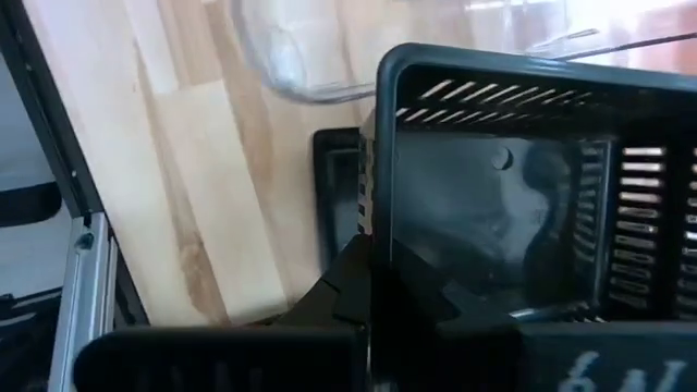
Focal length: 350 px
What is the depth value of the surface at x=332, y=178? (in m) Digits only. 0.240
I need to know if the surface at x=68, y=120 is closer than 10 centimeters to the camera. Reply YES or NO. NO
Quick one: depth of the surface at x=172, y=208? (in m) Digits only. 0.239
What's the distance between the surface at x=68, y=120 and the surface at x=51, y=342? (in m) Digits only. 0.196
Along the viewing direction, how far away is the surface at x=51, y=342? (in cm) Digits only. 29.1
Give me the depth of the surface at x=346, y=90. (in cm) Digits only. 24.2
